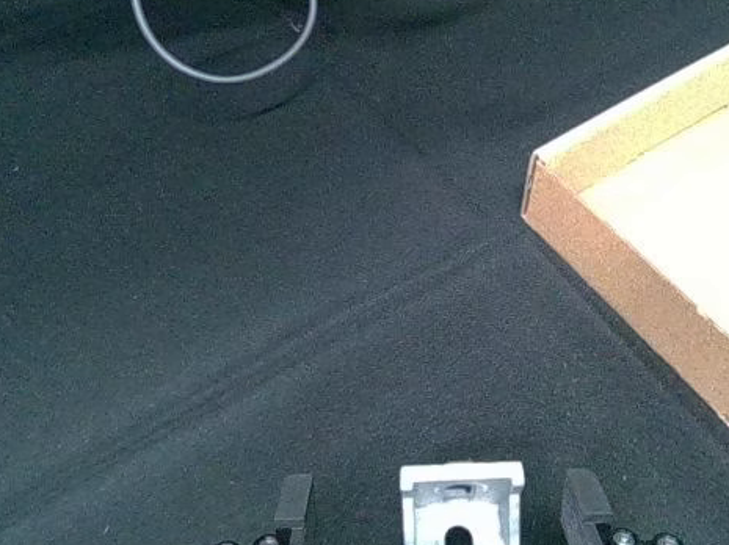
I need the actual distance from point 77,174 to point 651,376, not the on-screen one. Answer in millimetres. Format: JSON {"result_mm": 269}
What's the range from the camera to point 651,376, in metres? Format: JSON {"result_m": 0.227}
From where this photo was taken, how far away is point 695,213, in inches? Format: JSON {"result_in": 10.5}
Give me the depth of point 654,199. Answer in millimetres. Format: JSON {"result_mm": 272}
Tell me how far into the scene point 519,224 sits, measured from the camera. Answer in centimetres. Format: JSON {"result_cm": 26.9}
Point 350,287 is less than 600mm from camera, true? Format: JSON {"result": true}
